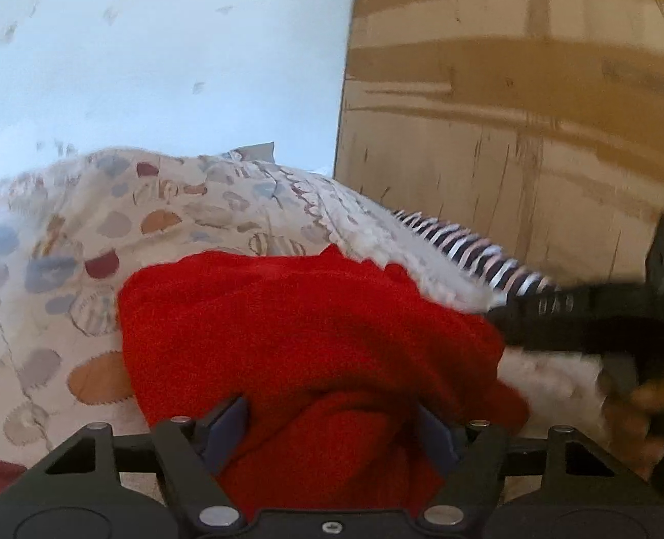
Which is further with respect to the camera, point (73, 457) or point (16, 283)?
point (16, 283)

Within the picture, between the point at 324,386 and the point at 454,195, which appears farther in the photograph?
the point at 454,195

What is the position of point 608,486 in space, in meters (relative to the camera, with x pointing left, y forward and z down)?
(-0.058, 0.054, 0.043)

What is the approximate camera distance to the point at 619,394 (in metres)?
0.162

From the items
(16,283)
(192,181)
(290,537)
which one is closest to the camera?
(290,537)

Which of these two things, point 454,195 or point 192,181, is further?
point 454,195

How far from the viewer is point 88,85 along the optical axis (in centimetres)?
101.2

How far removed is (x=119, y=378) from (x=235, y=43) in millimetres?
1355

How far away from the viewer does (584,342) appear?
0.164 meters

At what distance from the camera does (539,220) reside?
2.655 feet

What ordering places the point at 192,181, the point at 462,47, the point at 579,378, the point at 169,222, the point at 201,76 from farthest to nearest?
the point at 201,76 → the point at 462,47 → the point at 192,181 → the point at 169,222 → the point at 579,378

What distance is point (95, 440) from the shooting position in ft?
0.253

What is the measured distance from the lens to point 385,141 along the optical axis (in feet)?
4.196

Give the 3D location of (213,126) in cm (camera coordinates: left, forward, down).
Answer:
(42.9, 129.5, -53.4)

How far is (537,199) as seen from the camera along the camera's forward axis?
808 millimetres

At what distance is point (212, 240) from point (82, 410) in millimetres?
288

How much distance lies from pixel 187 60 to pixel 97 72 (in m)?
0.329

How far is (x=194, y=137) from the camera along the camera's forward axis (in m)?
1.278

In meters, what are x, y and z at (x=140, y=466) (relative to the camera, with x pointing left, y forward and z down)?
(0.050, 0.080, 0.049)

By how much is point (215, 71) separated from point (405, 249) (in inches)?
43.59

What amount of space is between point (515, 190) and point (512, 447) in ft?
2.979

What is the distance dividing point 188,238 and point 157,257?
60mm

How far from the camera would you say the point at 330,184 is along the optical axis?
0.757 metres
